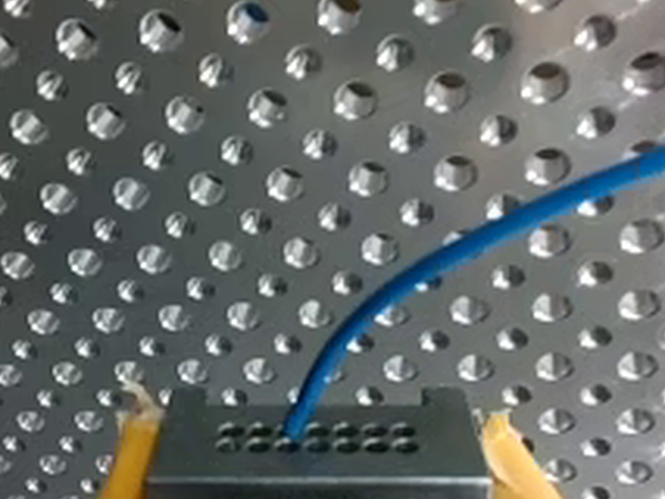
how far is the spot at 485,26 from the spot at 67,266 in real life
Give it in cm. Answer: Approximately 12.7 centimetres.
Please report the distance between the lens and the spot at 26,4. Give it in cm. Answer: It's 21.1 centimetres away.
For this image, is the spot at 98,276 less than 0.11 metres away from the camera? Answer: no
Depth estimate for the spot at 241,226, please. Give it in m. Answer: Close to 0.235 metres.
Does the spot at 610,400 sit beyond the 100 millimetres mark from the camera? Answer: yes
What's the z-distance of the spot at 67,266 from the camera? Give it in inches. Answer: Somewhere near 9.9 inches.
